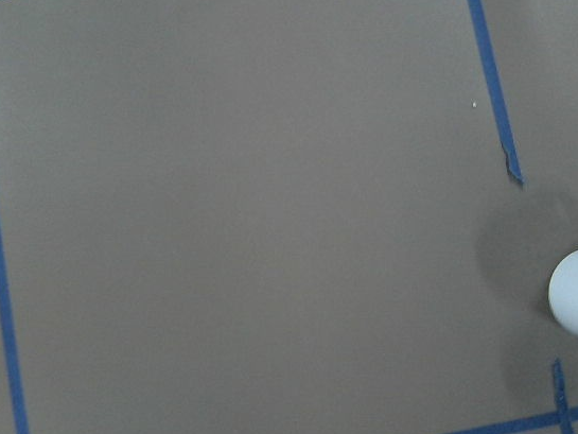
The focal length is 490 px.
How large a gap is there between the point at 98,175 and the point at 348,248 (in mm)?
203

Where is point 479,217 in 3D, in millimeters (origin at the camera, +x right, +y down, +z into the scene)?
(147, 0, 381)

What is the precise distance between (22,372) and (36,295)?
0.194 ft

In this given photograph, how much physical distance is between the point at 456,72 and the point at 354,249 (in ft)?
0.530

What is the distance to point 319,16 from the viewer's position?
393 millimetres

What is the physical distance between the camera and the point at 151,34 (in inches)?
15.45

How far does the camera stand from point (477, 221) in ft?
1.251

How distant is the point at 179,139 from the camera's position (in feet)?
1.269

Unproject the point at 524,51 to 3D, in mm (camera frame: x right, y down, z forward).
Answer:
(186, -131, 390)

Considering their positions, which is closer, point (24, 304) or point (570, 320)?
point (570, 320)

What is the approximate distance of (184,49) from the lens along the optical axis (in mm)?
392

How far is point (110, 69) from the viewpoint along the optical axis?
391 mm

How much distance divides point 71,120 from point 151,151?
6.8cm

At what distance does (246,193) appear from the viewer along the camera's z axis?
38.4cm

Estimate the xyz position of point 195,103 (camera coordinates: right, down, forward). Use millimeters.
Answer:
(-74, -90, 389)

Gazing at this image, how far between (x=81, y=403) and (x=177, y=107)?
0.782 feet

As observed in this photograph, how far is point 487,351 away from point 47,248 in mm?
346

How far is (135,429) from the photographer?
369 mm

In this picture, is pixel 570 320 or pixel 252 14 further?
pixel 252 14

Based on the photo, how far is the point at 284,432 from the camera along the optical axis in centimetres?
36.9
